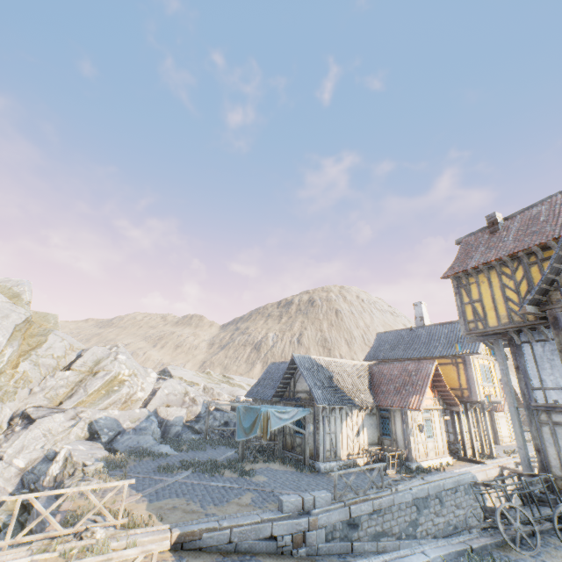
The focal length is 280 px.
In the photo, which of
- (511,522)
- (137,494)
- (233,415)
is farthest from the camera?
(233,415)

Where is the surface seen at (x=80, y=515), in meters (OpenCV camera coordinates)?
(-6.33, 7.41, 8.86)

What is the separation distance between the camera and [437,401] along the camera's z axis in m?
19.4

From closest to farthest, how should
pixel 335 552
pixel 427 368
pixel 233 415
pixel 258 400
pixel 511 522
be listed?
pixel 511 522, pixel 335 552, pixel 427 368, pixel 258 400, pixel 233 415

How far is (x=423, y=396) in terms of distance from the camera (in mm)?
17125

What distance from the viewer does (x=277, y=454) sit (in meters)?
17.7

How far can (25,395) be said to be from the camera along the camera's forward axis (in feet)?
66.6

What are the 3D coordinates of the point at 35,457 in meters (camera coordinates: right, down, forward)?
(-14.51, 10.41, 16.61)

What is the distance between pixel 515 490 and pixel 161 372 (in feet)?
127

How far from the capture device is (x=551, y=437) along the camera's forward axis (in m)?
10.5

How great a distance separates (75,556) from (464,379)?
2249 centimetres

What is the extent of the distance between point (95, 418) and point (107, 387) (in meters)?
3.63

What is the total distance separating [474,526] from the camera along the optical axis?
9125 millimetres

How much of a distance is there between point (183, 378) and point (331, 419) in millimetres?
26263

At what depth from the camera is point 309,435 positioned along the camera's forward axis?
16969 millimetres

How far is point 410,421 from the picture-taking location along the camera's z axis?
1752cm

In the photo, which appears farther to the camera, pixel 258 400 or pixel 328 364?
pixel 258 400

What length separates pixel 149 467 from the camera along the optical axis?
1498cm

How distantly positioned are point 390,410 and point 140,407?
20.2 meters

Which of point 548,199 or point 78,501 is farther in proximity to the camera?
point 548,199

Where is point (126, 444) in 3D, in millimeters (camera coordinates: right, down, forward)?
(-9988, 10554, 18109)

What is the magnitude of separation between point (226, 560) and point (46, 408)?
733 inches

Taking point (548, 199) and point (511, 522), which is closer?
point (511, 522)
